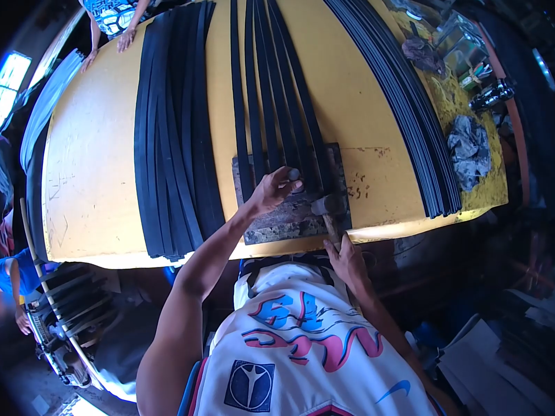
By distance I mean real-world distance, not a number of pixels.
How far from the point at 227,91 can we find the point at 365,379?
29.72 inches

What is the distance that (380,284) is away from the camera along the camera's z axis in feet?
4.215

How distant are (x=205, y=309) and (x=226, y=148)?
3.154 ft

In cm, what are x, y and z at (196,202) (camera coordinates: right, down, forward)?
(-23.2, -1.8, 58.0)

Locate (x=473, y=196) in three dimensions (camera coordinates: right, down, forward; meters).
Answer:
(0.721, -0.057, 0.537)

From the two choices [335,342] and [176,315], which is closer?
[335,342]

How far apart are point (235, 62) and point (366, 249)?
4.058ft

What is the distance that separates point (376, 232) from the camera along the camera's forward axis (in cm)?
57.6

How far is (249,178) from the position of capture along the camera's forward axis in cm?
56.0

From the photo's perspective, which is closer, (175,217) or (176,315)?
(176,315)

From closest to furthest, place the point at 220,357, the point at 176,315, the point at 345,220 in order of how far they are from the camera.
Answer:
the point at 220,357, the point at 176,315, the point at 345,220

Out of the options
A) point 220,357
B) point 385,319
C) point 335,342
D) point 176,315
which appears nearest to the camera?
point 220,357

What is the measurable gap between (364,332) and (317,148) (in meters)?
0.456

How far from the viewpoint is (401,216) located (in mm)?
562

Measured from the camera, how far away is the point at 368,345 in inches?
8.88

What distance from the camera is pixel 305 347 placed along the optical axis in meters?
0.241

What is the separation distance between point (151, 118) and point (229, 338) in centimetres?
68.1

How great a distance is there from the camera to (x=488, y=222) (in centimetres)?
109.2

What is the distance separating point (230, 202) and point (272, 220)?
133 millimetres

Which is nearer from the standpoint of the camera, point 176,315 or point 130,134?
point 176,315

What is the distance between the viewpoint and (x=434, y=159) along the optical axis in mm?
516

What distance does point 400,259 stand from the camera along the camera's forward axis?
4.365 feet

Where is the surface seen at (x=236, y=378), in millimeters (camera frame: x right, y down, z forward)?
(-48, 181, 173)
